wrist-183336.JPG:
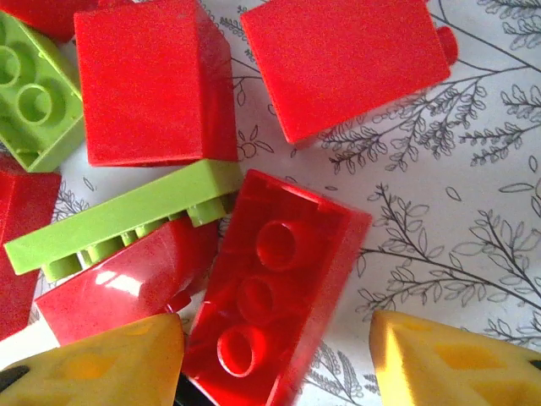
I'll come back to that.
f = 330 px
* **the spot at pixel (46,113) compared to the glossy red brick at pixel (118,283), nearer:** glossy red brick at pixel (118,283)
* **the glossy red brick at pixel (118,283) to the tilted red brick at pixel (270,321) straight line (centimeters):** 4.0
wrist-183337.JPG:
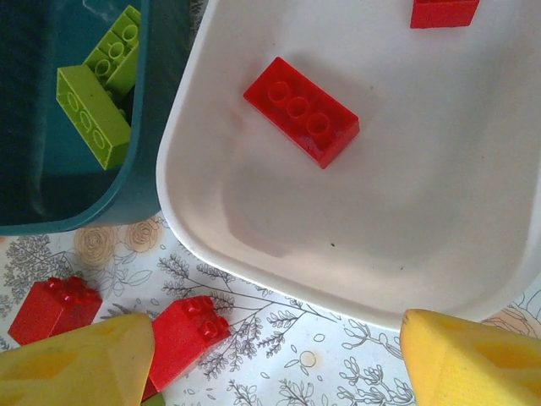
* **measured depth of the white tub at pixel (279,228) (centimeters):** 20.1
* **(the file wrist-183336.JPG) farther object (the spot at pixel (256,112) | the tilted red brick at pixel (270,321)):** spot at pixel (256,112)
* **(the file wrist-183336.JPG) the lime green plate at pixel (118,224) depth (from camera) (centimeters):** 8.2
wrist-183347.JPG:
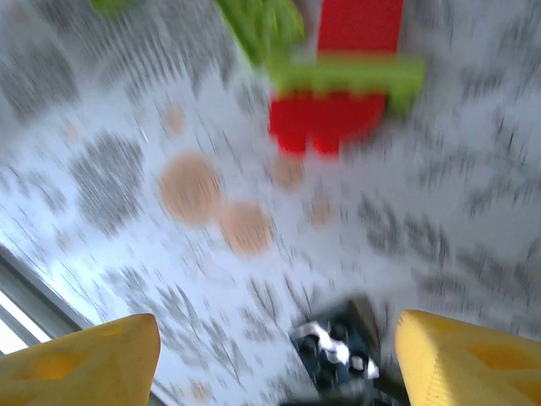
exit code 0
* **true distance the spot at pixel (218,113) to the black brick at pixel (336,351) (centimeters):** 13.6
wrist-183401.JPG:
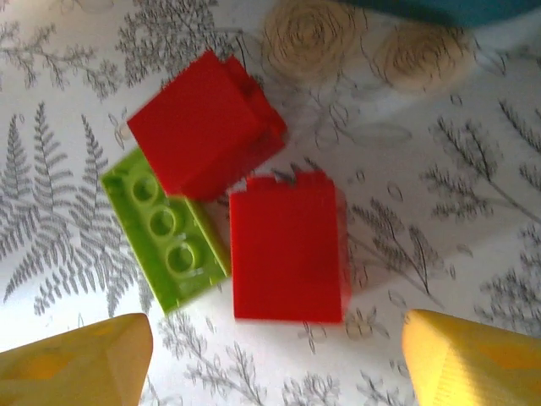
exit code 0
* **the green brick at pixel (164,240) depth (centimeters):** 13.0
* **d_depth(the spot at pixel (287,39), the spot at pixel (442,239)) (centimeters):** 2.0
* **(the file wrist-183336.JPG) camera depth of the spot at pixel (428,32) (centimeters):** 7.0
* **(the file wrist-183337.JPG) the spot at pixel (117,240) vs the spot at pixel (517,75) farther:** spot at pixel (117,240)
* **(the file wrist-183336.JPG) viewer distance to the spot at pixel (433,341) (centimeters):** 7.1
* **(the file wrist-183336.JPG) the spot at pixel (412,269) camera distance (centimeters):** 10.5
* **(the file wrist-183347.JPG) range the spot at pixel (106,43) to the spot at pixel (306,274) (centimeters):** 18.6
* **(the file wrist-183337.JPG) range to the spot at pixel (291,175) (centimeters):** 20.4
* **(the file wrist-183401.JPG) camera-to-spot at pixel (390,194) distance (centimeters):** 11.5
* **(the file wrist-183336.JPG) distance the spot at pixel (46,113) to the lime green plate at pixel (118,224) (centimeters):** 5.7
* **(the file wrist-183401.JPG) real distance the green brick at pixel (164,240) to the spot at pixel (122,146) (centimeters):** 5.3
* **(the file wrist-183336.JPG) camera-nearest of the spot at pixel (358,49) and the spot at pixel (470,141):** spot at pixel (358,49)
